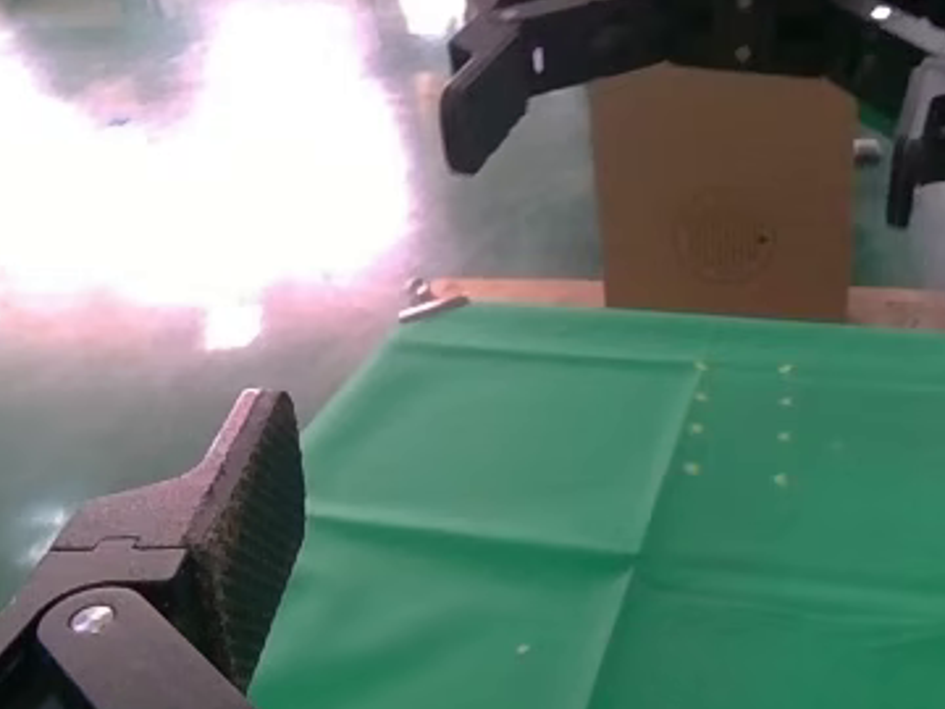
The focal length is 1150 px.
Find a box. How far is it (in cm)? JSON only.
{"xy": [723, 145], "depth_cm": 156.7}
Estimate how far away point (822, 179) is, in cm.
158.4
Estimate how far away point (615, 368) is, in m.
1.02
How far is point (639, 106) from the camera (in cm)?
154.8
